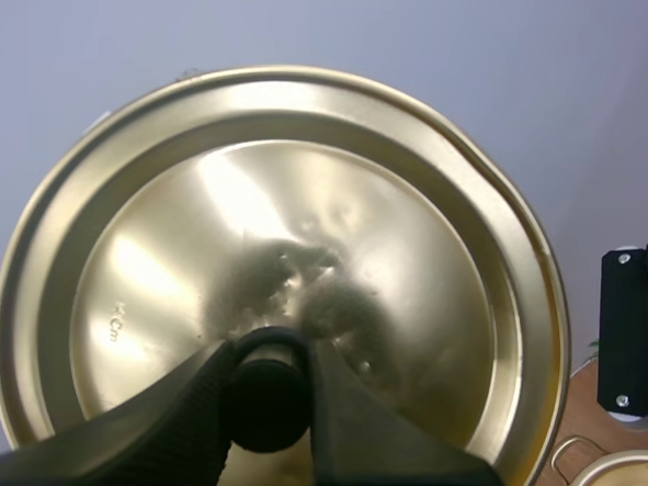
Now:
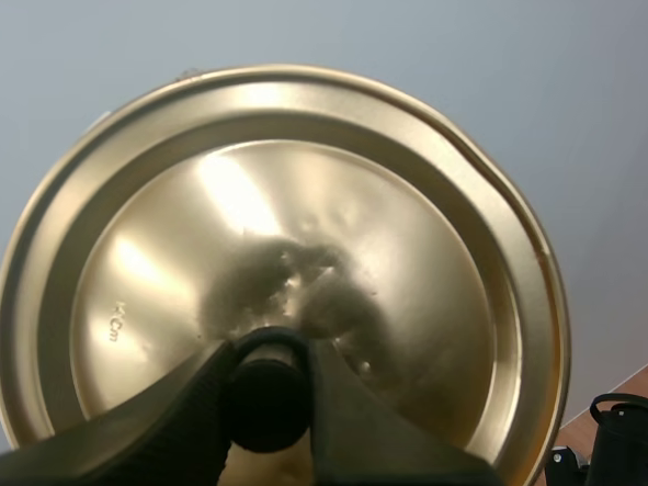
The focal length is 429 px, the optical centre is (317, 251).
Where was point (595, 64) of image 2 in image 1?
[566, 33]
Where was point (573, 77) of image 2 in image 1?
[543, 47]
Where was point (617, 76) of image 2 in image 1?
[588, 47]
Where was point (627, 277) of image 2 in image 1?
[590, 261]
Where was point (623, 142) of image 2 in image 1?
[591, 120]
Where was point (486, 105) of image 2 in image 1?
[449, 78]
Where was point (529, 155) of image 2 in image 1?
[494, 134]
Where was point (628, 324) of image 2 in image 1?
[589, 308]
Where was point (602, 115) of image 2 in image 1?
[571, 91]
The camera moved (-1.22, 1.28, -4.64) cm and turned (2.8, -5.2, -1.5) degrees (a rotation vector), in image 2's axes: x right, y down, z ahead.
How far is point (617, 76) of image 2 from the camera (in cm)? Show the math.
Same point in image 1: (588, 47)
Lens distortion: small
Without the rotation = (588, 47) rotated by (-2.8, 5.2, 1.5) degrees = (644, 68)
Shift in x = 644 − 617 = 27 px
Pixels from centre = 644 − 317 = 327 px
Depth = (focal length × move right − pixels from centre × move ahead) / shift = (429 × (-1.22) − 327 × (-4.64)) / 27 = (-523.38 − (-1517.28)) / 27 = 993.9 / 27 = 36.8 cm
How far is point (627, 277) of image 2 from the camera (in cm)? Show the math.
Same point in image 1: (590, 261)
Lens distortion: small
Without the rotation = (590, 261) rotated by (-2.8, 5.2, 1.5) degrees = (648, 292)
Shift in x = 648 − 627 = 21 px
Pixels from centre = 648 − 317 = 331 px
Depth = (focal length × move right − pixels from centre × move ahead) / shift = (429 × (-1.22) − 331 × (-4.64)) / 21 = (-523.38 − (-1535.84)) / 21 = 1012.46 / 21 = 48.2 cm
